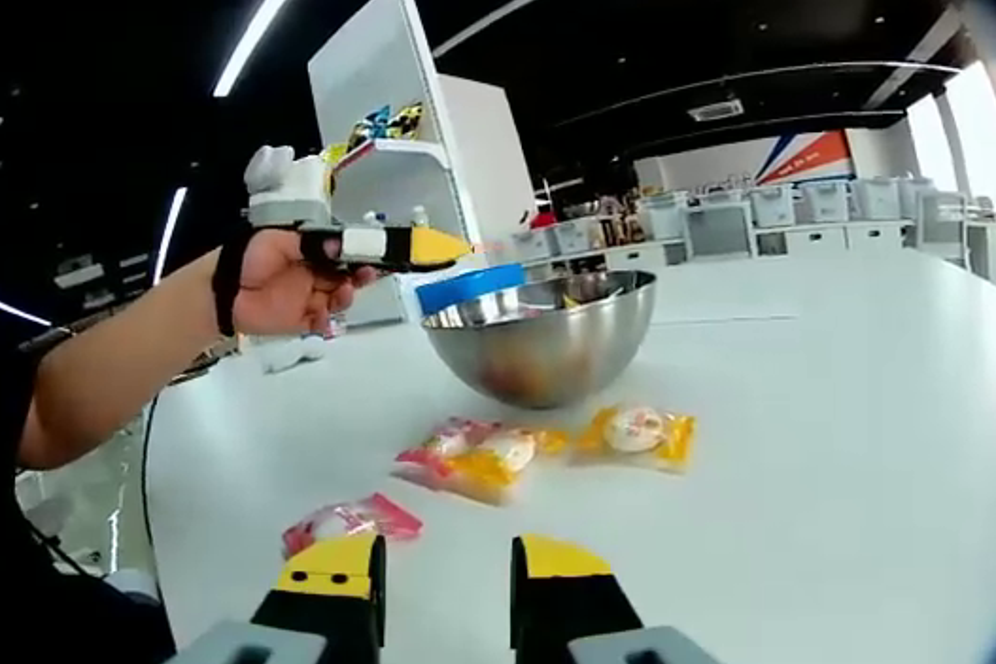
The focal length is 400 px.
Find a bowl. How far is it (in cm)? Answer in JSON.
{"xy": [549, 343], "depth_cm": 24.4}
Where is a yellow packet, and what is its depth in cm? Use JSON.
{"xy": [645, 437], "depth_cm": 20.6}
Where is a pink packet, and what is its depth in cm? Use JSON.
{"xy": [367, 515], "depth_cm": 20.2}
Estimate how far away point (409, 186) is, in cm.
132.0
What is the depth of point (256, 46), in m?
1.738
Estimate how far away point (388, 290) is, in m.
1.096
